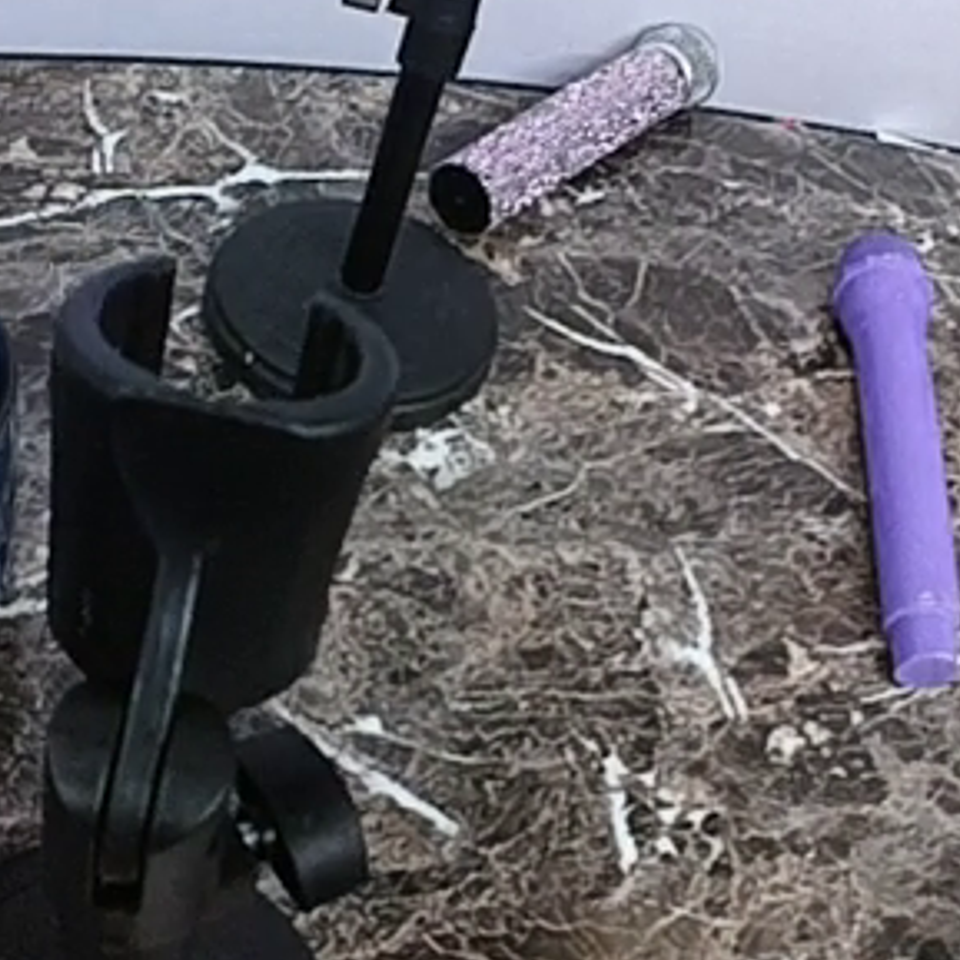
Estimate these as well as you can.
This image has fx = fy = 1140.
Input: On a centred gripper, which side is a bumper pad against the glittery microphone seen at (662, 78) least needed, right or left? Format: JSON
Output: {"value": "left"}
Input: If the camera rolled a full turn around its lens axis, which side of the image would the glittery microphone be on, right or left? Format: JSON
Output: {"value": "right"}
